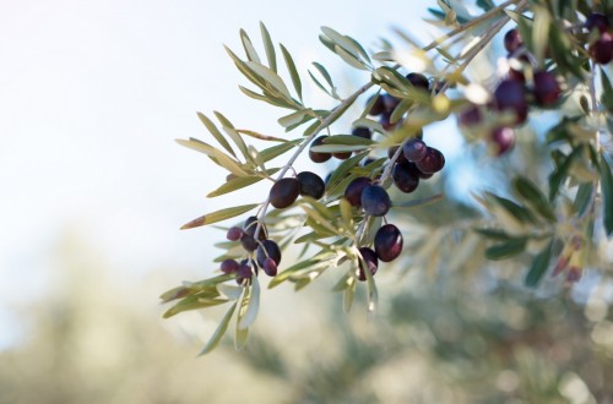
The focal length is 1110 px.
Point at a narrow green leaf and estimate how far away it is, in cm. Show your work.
Pixel: (220, 216)
Opposite edges: (182, 227), (259, 203)
Apparent span = sqrt((259 - 182)**2 + (227 - 203)**2) = 81 px
Real span ~ 5.0 cm
Depth = focal length * real span / apparent span = 1110 * 5.0 / 81 = 68.5 cm
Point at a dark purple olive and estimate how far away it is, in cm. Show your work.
Pixel: (511, 99)
Opposite edges: (502, 81), (522, 121)
Apparent span = sqrt((522 - 502)**2 + (121 - 81)**2) = 45 px
Real span ~ 1.9 cm
Depth = focal length * real span / apparent span = 1110 * 1.9 / 45 = 46.9 cm
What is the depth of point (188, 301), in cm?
66.9
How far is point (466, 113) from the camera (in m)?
0.476
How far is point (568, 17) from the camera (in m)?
0.610
